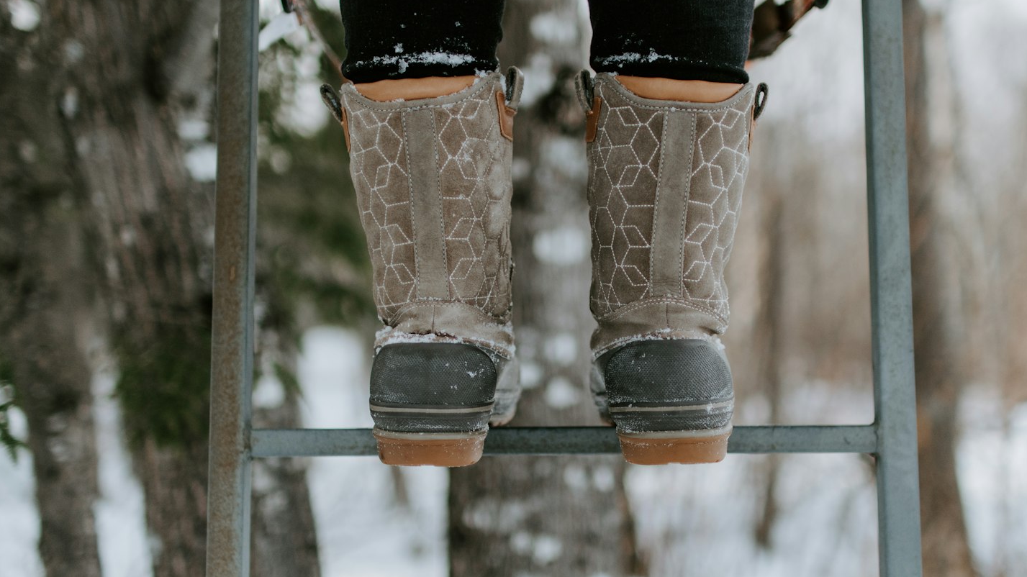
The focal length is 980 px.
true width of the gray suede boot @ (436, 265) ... 3.6 in
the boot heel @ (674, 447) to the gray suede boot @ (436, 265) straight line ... 7.8 in
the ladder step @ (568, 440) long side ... 17.6 in
